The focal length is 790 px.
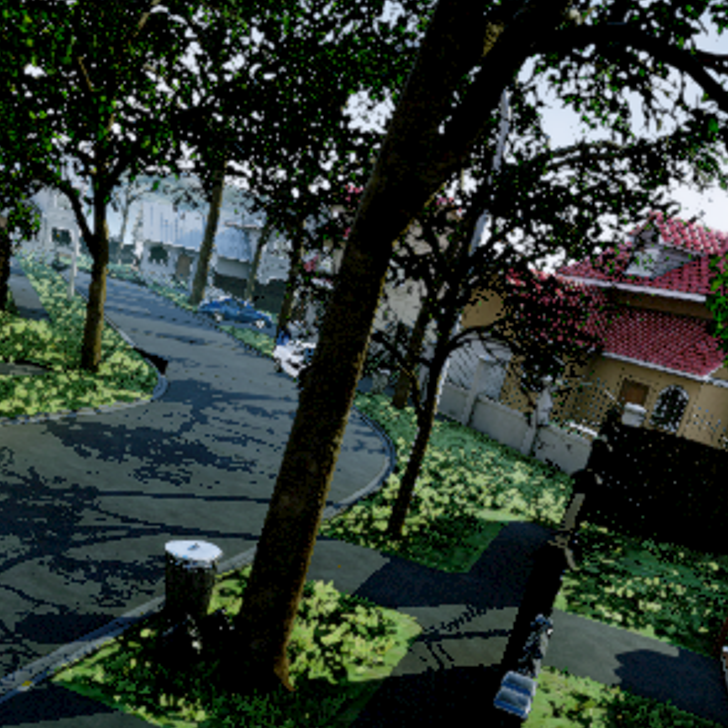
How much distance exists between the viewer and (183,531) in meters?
12.0

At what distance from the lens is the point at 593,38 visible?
6.61 m

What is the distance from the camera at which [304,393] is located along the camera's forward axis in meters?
7.54

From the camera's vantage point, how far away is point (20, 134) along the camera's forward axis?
11.3 metres

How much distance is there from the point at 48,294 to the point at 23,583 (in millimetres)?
34049

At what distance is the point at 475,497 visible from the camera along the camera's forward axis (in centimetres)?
1883

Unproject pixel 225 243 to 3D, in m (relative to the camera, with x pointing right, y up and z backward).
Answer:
(-12.59, 10.17, -72.32)

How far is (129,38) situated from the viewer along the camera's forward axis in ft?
65.8

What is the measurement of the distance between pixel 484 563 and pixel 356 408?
1460 cm

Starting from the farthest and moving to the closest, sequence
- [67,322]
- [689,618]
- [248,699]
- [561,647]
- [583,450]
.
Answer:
1. [67,322]
2. [583,450]
3. [689,618]
4. [561,647]
5. [248,699]

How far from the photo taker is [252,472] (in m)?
16.4

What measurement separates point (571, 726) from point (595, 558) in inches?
285

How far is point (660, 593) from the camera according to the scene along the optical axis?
544 inches

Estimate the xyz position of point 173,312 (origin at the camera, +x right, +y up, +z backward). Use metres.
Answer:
(-11.66, 2.85, -48.18)

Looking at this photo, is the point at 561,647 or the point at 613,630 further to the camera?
the point at 613,630

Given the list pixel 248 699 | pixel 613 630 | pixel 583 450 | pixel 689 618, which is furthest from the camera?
pixel 583 450

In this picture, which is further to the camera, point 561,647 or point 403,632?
point 561,647

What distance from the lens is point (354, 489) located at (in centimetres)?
1716

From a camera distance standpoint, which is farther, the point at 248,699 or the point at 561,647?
the point at 561,647

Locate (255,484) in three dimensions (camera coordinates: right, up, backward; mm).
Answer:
(-2212, -2493, -15581)

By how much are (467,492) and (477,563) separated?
18.4ft

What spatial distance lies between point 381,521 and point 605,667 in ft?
17.3

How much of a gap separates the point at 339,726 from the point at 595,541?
35.4 ft
